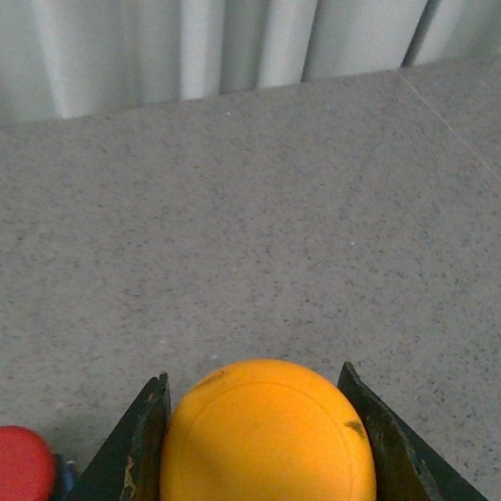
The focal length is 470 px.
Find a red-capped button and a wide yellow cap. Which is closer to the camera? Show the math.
Red-capped button: at (1, 477), depth ≈ 16.2 cm
Wide yellow cap: at (267, 480), depth ≈ 7.5 cm
Compare the depths: 7.5 < 16.2
Closer: wide yellow cap
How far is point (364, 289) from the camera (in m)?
0.315
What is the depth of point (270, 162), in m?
0.392
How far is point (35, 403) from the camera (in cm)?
25.3
